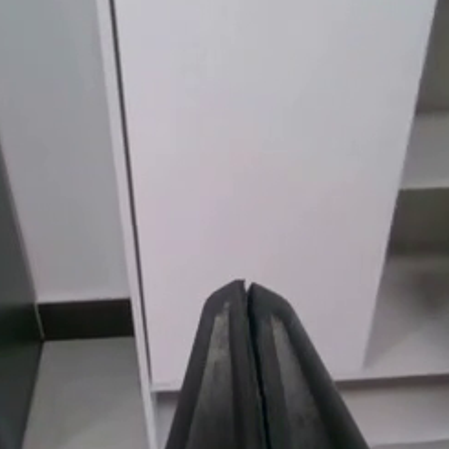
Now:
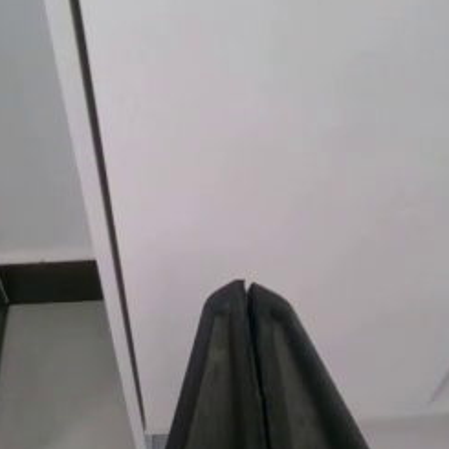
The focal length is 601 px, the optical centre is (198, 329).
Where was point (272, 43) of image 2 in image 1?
[217, 75]
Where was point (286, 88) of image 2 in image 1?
[227, 102]
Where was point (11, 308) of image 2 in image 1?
[46, 344]
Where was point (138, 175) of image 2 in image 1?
[148, 156]
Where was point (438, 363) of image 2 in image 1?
[362, 320]
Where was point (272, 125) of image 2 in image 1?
[221, 124]
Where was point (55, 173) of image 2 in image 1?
[89, 226]
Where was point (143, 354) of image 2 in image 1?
[151, 303]
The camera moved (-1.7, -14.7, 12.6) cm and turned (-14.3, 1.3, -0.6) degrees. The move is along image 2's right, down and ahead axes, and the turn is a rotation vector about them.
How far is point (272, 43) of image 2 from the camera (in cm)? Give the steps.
In image 1: (217, 75)
Lens distortion: small
With the camera's turn undone = (217, 75) rotated by (14.3, -1.3, 0.6) degrees = (209, -127)
Shift in y = -127 - 43 = -170 px
Pixels from centre = -127 - 329 = -456 px
Depth = (focal length * move down - pixels from centre * move ahead) / shift = (601 * (-14.7) - (-456) * 12.6) / (-170) = (-8834.7 - (-5745.6)) / (-170) = -3089.1 / (-170) = 18.2 cm
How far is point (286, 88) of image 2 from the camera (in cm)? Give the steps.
In image 1: (227, 102)
Lens distortion: small
With the camera's turn undone = (227, 102) rotated by (14.3, -1.3, 0.6) degrees = (220, -91)
Shift in y = -91 - 88 = -179 px
Pixels from centre = -91 - 329 = -420 px
Depth = (focal length * move down - pixels from centre * move ahead) / shift = (601 * (-14.7) - (-420) * 12.6) / (-179) = (-8834.7 - (-5292)) / (-179) = -3542.7 / (-179) = 19.8 cm
